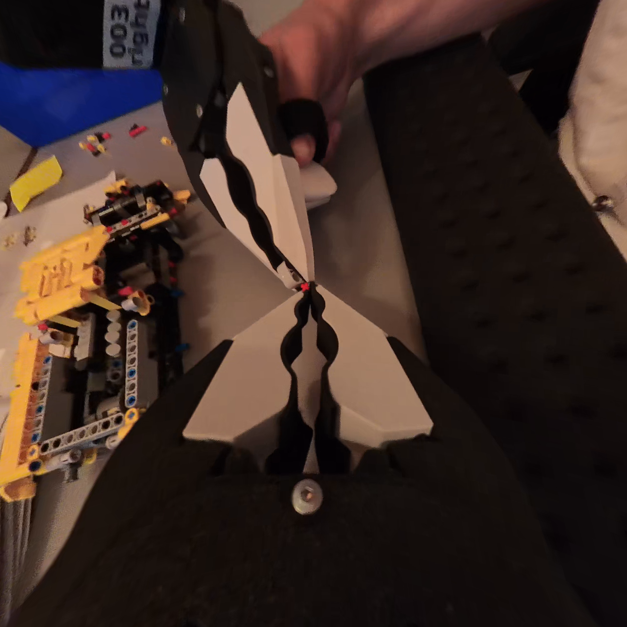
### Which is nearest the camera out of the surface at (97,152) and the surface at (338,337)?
the surface at (338,337)

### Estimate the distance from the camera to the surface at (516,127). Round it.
7 in

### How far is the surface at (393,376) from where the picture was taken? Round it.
3 in

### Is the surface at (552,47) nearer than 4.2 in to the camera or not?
no

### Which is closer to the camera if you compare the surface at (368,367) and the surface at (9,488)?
the surface at (368,367)

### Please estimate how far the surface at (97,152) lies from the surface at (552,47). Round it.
21 in

